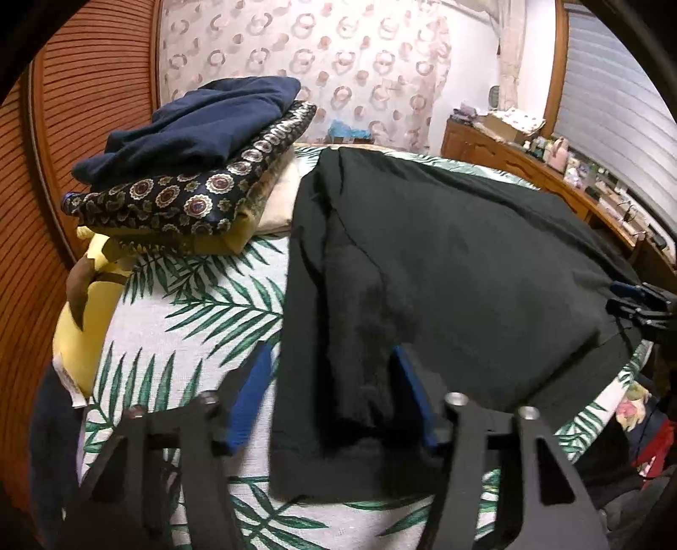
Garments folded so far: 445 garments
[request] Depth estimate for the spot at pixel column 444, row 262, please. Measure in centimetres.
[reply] 17.4
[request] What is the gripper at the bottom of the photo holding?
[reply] Nothing, its jaws are open
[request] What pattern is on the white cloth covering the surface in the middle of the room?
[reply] It has a pattern of green palm-like leaves.
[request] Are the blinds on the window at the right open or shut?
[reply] Shut
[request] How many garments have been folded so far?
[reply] 445 garments
